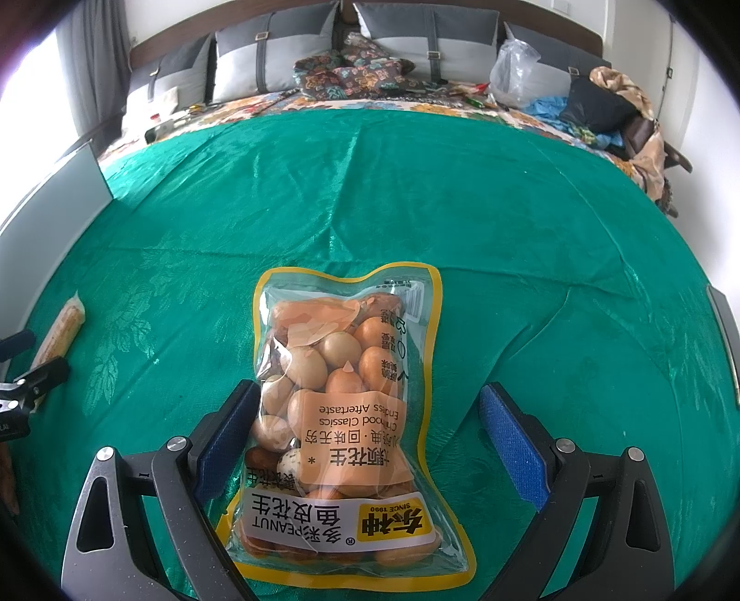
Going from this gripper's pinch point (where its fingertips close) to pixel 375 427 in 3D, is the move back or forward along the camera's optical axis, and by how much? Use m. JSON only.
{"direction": "back", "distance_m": 0.048}

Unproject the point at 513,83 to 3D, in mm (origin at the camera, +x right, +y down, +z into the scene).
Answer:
(542, -821, 706)

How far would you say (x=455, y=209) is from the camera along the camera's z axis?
190 mm

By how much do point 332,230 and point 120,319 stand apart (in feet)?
0.51

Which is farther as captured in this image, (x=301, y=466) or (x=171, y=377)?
(x=171, y=377)

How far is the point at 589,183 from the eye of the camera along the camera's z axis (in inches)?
9.63

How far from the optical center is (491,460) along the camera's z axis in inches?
3.68

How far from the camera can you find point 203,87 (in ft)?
2.78

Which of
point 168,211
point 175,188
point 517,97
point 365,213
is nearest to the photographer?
point 365,213

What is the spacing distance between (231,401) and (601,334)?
0.19 metres

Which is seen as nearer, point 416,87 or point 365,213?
point 365,213

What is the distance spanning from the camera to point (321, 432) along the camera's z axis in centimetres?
8.0

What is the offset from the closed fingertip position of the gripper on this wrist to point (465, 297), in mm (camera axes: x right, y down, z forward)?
(50, -41, 13)

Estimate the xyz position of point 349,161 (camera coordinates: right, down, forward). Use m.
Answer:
(-0.015, -0.133, 0.240)

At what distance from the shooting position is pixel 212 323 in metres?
0.14

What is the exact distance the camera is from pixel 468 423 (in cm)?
10.4

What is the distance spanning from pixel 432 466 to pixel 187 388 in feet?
0.37

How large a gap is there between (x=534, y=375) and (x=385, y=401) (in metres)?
0.08

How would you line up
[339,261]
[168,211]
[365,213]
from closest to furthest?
[339,261], [365,213], [168,211]

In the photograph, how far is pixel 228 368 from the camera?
120 mm

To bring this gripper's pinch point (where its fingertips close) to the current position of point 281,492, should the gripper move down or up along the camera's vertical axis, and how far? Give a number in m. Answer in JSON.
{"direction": "down", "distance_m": 0.019}

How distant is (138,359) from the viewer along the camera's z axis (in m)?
0.12

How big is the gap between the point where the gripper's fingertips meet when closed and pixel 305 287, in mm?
54

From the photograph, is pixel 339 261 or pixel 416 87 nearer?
pixel 339 261

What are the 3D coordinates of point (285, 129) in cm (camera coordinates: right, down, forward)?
(-10.7, -23.3, 31.6)

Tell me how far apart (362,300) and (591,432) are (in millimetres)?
126

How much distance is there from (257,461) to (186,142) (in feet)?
1.62
